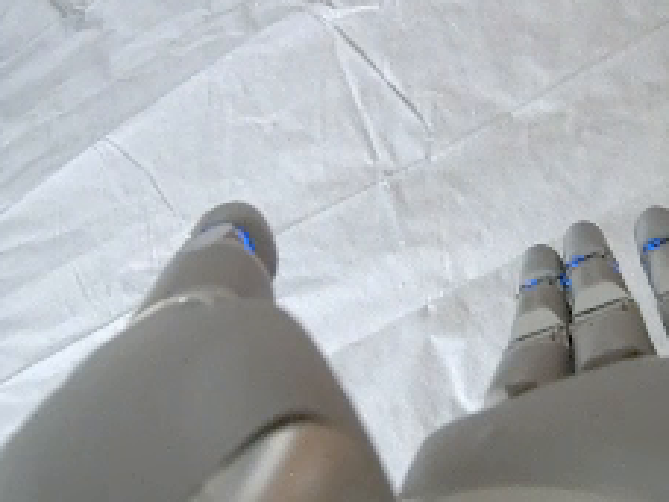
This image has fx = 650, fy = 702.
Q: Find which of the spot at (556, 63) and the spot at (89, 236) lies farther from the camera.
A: the spot at (89, 236)
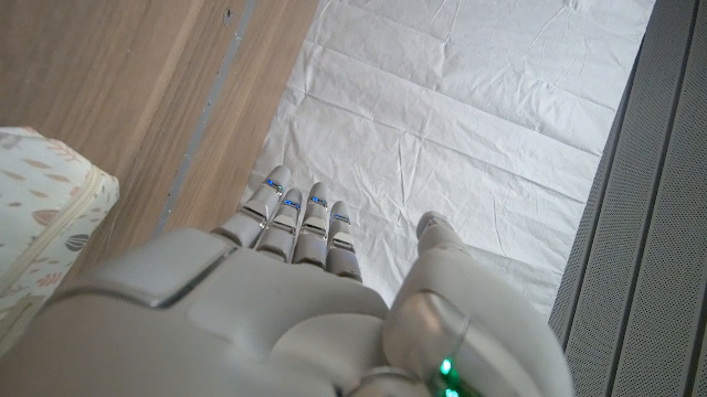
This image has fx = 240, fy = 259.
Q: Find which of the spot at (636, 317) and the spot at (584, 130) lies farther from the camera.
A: the spot at (636, 317)
